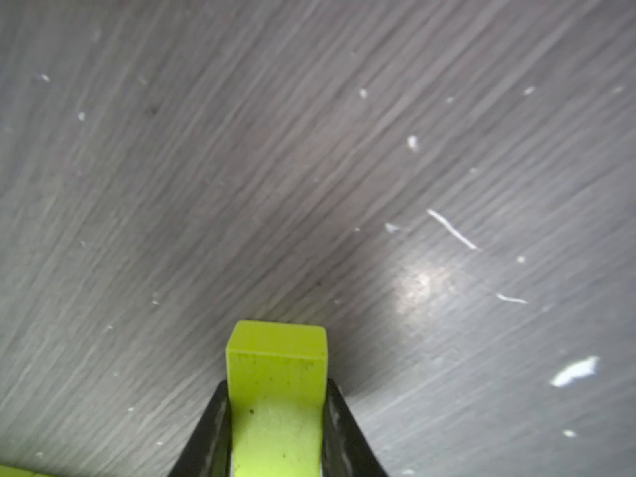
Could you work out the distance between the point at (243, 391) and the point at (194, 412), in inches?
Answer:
~1.7 in
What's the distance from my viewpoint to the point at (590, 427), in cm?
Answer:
~9.4 cm
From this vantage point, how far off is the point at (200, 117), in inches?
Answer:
~2.8 in
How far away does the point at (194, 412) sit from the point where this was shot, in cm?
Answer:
~10.0 cm
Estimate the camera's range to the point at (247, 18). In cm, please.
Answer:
~6.4 cm
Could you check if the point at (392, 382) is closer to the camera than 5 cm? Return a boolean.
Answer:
false
